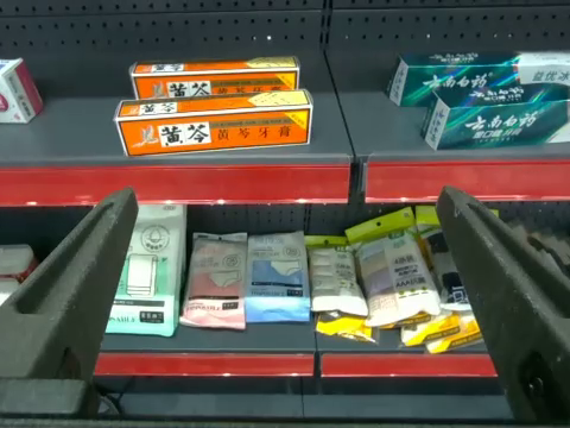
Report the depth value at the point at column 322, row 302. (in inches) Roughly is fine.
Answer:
28 in
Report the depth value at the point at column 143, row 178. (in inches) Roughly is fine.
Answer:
15 in
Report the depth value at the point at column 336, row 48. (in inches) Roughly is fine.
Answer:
24 in
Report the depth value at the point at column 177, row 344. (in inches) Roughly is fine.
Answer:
27 in
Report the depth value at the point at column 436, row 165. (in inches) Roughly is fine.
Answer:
15 in
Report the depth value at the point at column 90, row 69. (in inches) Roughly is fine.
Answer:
21 in
